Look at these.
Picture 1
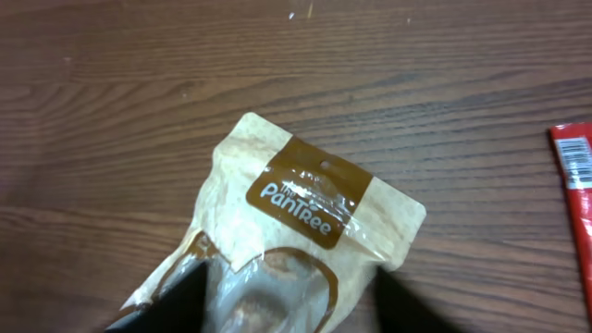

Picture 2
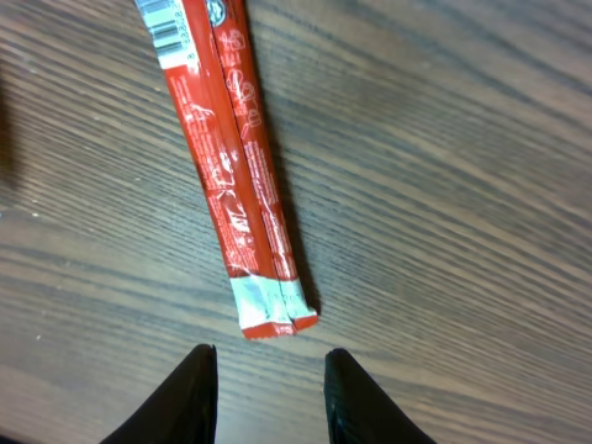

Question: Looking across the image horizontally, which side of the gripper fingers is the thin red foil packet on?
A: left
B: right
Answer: A

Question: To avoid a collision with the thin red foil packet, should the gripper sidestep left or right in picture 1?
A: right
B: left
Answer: B

